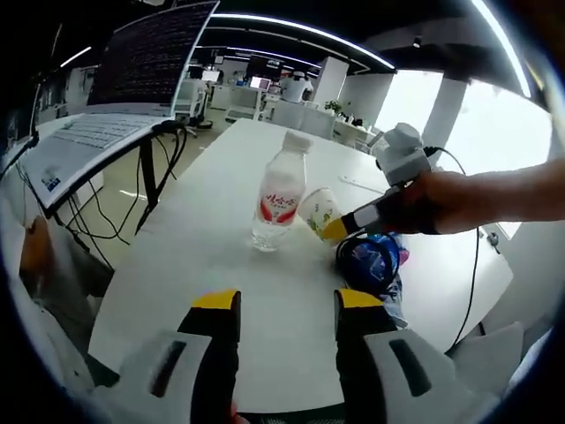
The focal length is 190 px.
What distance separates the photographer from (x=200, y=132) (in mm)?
2809

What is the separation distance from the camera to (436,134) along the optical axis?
2.166 m

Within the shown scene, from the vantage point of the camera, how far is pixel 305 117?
1135 millimetres

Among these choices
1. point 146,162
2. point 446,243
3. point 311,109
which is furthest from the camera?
point 311,109

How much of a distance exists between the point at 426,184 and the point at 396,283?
0.209 metres

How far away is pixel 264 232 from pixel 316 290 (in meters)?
0.112

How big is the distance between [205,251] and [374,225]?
0.234 meters

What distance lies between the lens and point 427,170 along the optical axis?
17.9 cm

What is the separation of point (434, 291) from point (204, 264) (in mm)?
464

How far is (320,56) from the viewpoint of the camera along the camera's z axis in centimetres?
452.6

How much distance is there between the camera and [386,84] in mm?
3517

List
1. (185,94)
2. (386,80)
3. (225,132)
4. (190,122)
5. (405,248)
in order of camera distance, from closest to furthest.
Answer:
(405,248)
(225,132)
(185,94)
(190,122)
(386,80)

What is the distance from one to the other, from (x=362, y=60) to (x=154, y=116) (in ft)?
19.367

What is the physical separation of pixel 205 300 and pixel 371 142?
3.282 meters

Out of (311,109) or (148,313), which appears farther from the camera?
(311,109)

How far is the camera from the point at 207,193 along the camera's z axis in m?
0.351

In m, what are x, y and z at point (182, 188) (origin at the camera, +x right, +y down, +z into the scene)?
(-0.217, -0.044, 0.337)

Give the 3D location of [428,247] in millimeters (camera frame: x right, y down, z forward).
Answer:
(421, 112, 432)

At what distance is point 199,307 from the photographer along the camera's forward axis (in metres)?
0.078

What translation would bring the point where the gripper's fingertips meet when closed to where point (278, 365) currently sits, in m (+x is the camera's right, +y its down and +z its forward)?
(-0.008, 0.118, 0.026)

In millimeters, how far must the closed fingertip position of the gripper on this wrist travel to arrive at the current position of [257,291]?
118

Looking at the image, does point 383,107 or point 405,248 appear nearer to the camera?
point 405,248

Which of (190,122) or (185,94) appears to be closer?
(185,94)

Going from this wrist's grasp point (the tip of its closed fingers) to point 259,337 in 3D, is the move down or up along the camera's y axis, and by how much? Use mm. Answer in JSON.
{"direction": "down", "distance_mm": 94}

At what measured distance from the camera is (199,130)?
2845 mm

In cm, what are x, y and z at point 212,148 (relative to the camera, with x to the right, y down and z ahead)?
(-23.7, -19.3, 52.9)

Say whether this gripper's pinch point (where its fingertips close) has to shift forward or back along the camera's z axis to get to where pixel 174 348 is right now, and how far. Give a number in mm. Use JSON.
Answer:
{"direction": "back", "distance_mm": 79}
